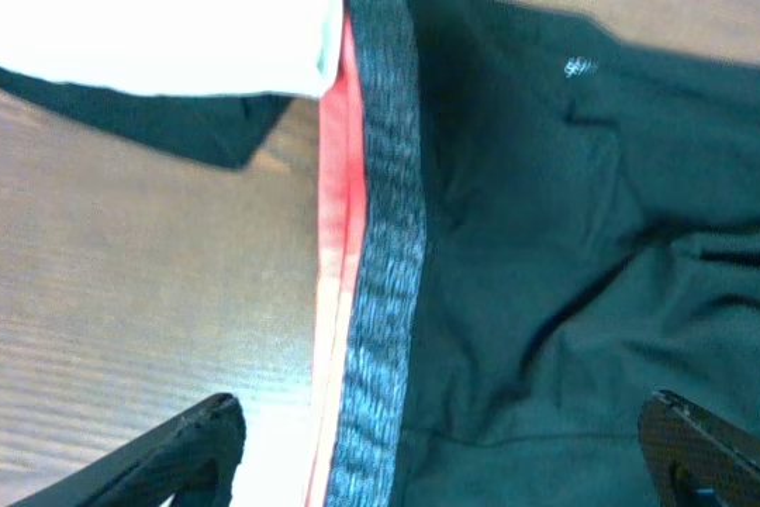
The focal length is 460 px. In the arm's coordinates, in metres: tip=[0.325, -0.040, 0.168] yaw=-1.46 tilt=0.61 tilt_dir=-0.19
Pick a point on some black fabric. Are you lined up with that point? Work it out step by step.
Black fabric: at (645, 176)
Going straight down, the gripper lands at: (379, 348)
Gap right in the picture ≈ 0.178 m
Gap up in the picture ≈ 0.115 m
Picture right, in the arm's axes = (cos(yaw), sin(yaw)) = (cos(-1.46), sin(-1.46)) = (0.111, -0.994)
Picture up, in the arm's axes = (-sin(yaw), cos(yaw)) = (0.994, 0.111)
Move = gap right × picture right + gap up × picture up = 0.178 × (0.111, -0.994) + 0.115 × (0.994, 0.111) = (0.134, -0.164) m
New position = tip + move = (0.325, -0.040) + (0.134, -0.164) = (0.459, -0.204) m
Length of the move = √(0.134² + (-0.164)²) = 0.212 m
Lined up (within 0.02 m)? 0.212 ≥ 0.02, so no
